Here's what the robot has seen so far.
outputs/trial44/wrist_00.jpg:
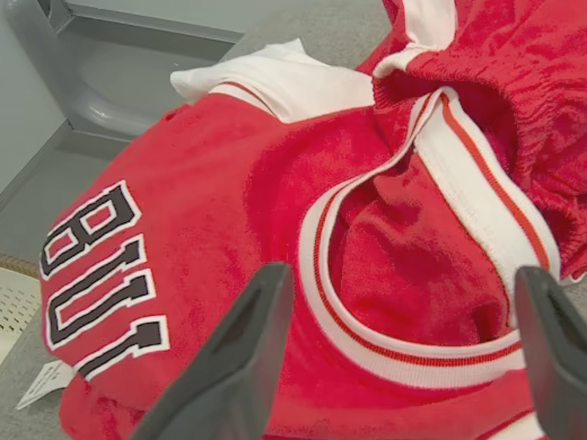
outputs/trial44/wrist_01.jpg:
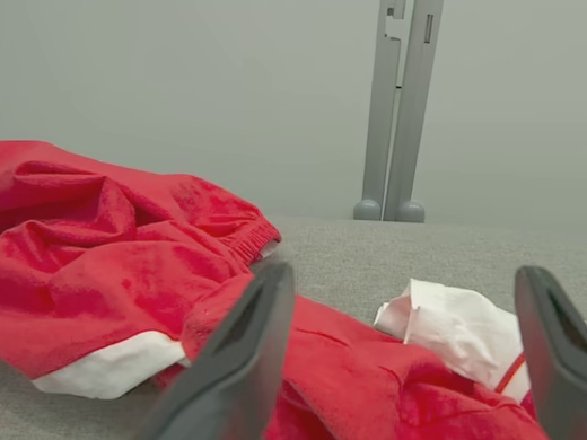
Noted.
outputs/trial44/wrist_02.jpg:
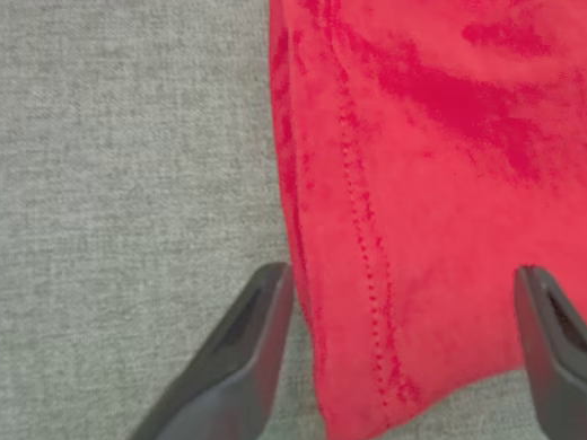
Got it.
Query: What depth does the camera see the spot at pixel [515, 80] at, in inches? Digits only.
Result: 5.1
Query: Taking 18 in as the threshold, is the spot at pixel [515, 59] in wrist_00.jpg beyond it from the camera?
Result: No.
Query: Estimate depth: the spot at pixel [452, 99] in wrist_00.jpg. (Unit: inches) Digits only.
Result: 7.9
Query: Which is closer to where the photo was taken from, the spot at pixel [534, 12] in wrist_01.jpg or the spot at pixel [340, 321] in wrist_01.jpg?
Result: spot at pixel [340, 321] in wrist_01.jpg
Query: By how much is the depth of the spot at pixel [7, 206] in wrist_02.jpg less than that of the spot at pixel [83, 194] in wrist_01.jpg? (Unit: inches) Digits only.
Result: 7.7
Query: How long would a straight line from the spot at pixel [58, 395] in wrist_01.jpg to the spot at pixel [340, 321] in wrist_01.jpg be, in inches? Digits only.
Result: 5.6
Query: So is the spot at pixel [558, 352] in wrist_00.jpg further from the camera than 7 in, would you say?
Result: No.
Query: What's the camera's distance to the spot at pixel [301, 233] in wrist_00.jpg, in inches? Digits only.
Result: 8.2
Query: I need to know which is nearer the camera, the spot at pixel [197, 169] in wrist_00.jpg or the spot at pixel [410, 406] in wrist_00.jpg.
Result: spot at pixel [410, 406] in wrist_00.jpg
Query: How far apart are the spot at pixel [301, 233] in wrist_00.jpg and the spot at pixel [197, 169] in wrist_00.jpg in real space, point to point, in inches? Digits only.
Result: 2.0
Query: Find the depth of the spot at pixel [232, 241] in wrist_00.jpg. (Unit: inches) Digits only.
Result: 8.1
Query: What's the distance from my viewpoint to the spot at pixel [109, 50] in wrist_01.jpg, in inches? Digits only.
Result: 28.6
